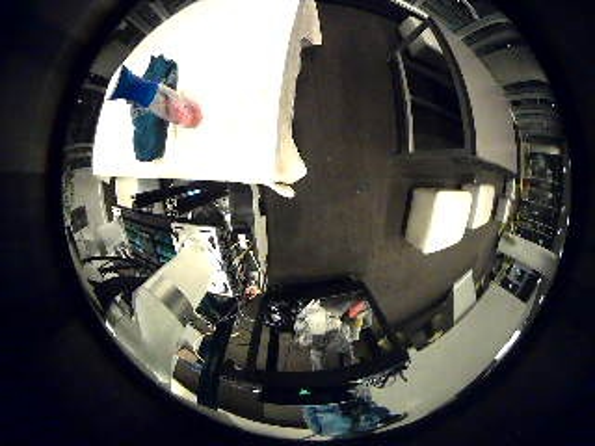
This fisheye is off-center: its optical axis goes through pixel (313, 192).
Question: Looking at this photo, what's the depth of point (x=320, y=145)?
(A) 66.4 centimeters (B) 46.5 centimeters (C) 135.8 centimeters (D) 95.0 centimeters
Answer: D

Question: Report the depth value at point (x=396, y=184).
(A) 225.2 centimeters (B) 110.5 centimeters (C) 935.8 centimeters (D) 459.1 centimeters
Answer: B

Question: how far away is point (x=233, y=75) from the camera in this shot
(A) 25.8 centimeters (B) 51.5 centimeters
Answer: A

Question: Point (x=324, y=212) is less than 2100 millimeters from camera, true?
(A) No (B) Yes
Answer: B

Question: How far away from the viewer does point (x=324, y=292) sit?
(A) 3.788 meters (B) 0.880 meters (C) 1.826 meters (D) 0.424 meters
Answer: B

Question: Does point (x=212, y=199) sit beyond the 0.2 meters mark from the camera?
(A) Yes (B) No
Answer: A

